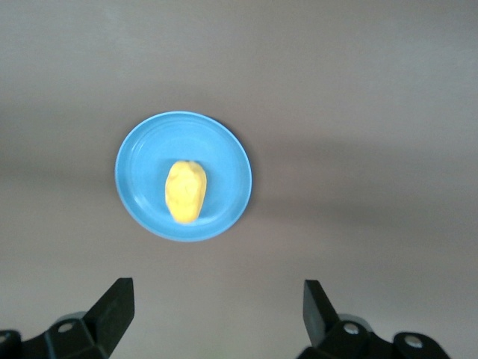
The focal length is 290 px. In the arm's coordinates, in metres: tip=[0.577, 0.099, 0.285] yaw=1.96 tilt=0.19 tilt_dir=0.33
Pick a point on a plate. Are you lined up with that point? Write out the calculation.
Plate: at (224, 164)
Going straight down, the gripper lands at: (233, 166)
Gap right in the picture ≈ -0.014 m
Gap up in the picture ≈ 0.001 m
Picture right, in the arm's axes = (cos(yaw), sin(yaw)) = (cos(1.96), sin(1.96)) = (-0.379, 0.925)
Picture up, in the arm's axes = (-sin(yaw), cos(yaw)) = (-0.925, -0.379)
Move = gap right · picture right + gap up · picture up = -0.014 · (-0.379, 0.925) + 0.001 · (-0.925, -0.379) = (0.004, -0.013) m
New position = tip + move = (0.577, 0.099) + (0.004, -0.013) = (0.581, 0.086) m
Distance to move = √(0.004² + (-0.013)²) = 0.014 m
Lined up (within 0.02 m)? 0.014 < 0.02, so yes
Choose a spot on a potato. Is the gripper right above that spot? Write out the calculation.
Potato: at (185, 191)
Going straight down, the gripper lands at: (233, 166)
Gap right in the picture ≈ -0.064 m
Gap up in the picture ≈ -0.024 m
Picture right, in the arm's axes = (cos(yaw), sin(yaw)) = (cos(1.96), sin(1.96)) = (-0.379, 0.925)
Picture up, in the arm's axes = (-sin(yaw), cos(yaw)) = (-0.925, -0.379)
Move = gap right · picture right + gap up · picture up = -0.064 · (-0.379, 0.925) + (-0.024) · (-0.925, -0.379) = (0.046, -0.050) m
New position = tip + move = (0.577, 0.099) + (0.046, -0.050) = (0.623, 0.049) m
Distance to move = √(0.046² + (-0.050)²) = 0.068 m
Lined up (within 0.02 m)? 0.068 ≥ 0.02, so no
